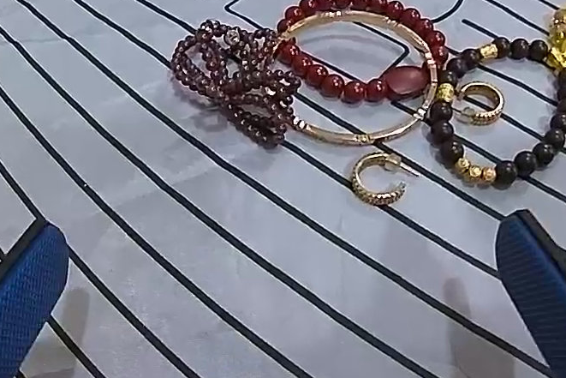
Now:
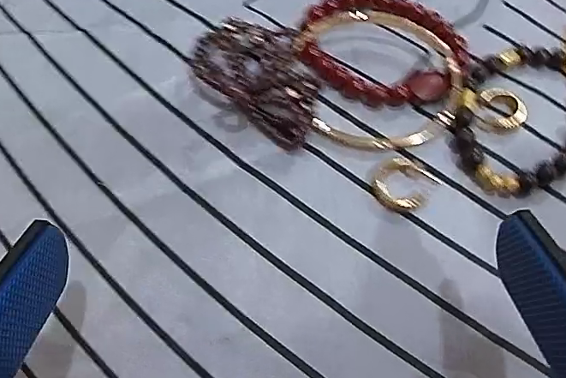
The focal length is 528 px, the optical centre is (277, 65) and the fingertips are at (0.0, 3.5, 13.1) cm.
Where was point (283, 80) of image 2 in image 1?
[262, 79]
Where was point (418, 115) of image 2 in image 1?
[396, 109]
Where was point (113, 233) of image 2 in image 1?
[97, 234]
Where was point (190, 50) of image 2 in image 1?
[171, 53]
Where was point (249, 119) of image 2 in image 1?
[228, 119]
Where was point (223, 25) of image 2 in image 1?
[202, 28]
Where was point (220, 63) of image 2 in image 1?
[199, 64]
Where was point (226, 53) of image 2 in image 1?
[205, 55]
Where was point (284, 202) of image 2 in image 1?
[263, 199]
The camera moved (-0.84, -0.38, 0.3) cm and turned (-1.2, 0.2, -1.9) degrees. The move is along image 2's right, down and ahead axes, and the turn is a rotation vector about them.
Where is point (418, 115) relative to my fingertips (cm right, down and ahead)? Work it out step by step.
Match in image 1: (396, 109)
Lens distortion: too large to triangulate
Estimated depth ≈ 17.7 cm
Right of the camera ≈ 4.9 cm
Down from the camera ≈ 1.7 cm
Offset = (right, down, depth) - fingertips = (4.9, 1.7, 17.7) - (0.0, 3.5, 13.1) = (4.9, -1.8, 4.6) cm
Would the fingertips close on that exact spot? no
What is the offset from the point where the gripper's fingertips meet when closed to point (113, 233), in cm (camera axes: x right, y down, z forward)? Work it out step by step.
Match in image 1: (97, 234)
Lens distortion: too large to triangulate
Estimated depth ≈ 14.8 cm
Right of the camera ≈ -4.9 cm
Down from the camera ≈ 5.1 cm
Offset = (right, down, depth) - fingertips = (-4.9, 5.1, 14.8) - (0.0, 3.5, 13.1) = (-4.9, 1.6, 1.7) cm
Would the fingertips close on that exact spot? no
